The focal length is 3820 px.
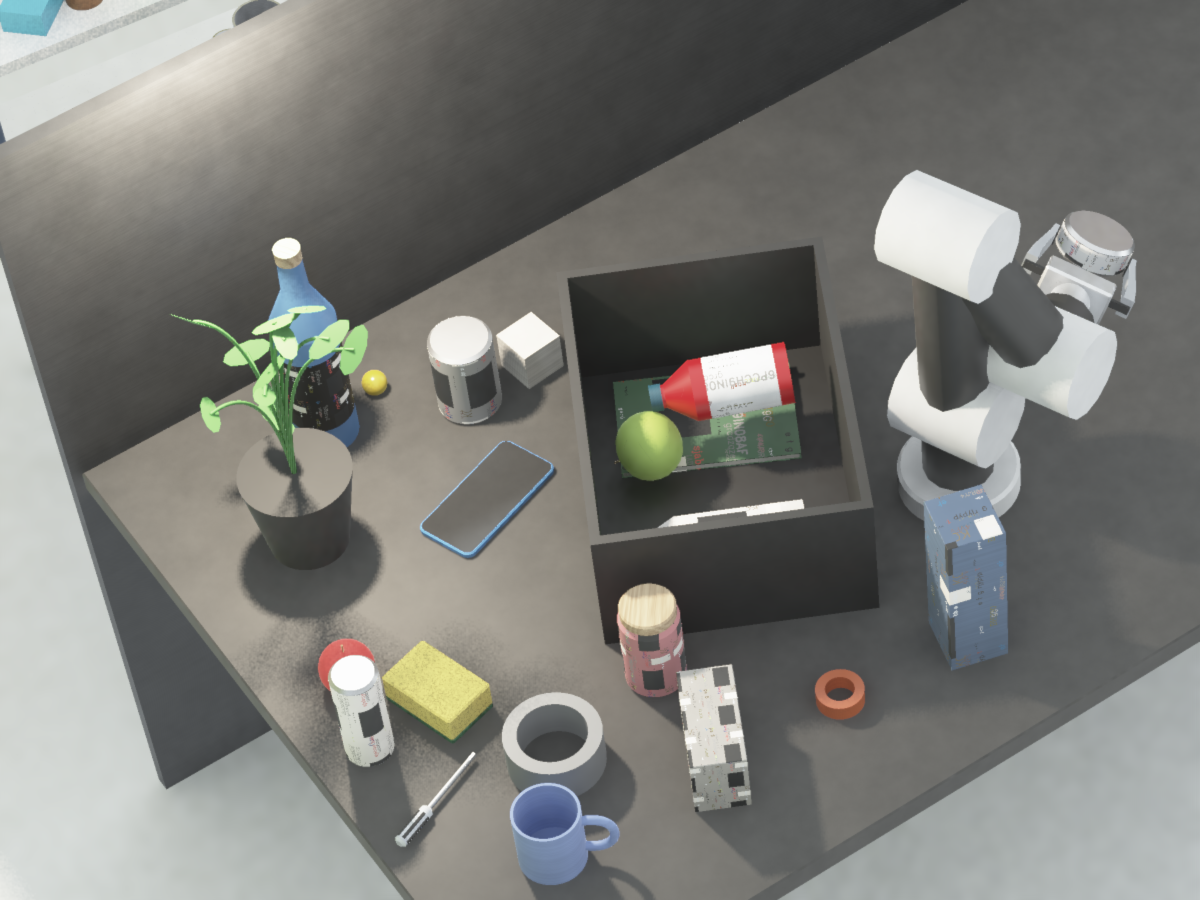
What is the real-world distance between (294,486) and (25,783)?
2.916ft

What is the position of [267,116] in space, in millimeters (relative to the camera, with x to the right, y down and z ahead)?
(-365, -366, 4198)

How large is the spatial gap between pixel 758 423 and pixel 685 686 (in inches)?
16.96

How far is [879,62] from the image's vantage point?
4692 mm

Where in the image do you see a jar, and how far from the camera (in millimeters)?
[651,640], 4007 millimeters

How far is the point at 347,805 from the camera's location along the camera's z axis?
4031mm

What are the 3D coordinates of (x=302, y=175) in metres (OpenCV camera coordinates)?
(-0.334, -0.308, 4.288)

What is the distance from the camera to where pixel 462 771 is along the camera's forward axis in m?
4.036

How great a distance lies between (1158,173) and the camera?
452.6cm

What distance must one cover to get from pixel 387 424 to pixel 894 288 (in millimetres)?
610

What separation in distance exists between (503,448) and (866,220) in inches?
21.20

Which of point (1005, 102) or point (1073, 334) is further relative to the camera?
point (1005, 102)

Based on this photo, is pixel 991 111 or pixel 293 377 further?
pixel 991 111

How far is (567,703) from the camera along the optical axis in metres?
4.032

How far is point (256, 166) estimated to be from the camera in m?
4.237

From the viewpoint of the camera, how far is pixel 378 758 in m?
4.049

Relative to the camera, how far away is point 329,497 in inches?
163.79

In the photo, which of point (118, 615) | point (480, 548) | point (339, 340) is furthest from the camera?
point (118, 615)

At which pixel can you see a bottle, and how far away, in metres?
(322, 376), 4.260 metres
